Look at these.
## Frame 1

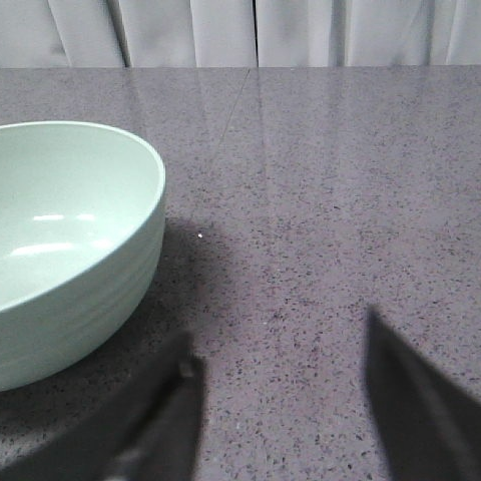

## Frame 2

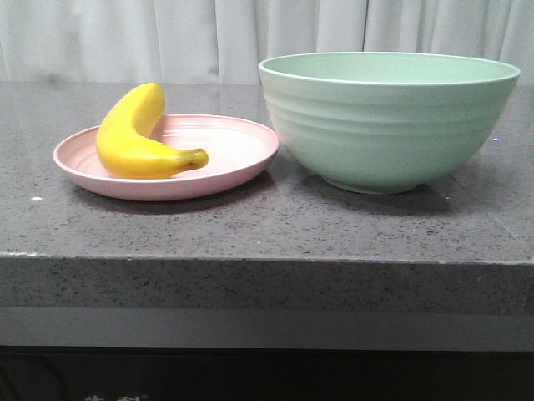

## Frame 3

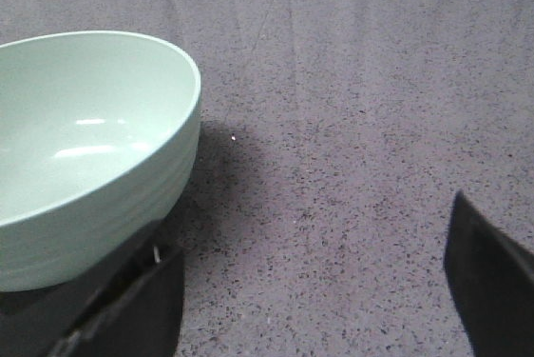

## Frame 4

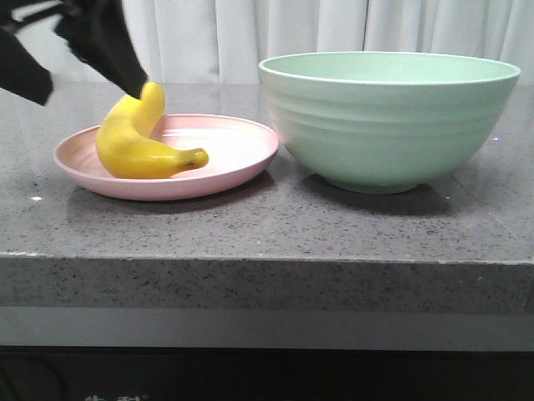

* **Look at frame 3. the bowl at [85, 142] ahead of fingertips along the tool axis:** 23.9 centimetres
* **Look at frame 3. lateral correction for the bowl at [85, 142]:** Left
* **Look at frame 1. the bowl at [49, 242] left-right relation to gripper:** Left
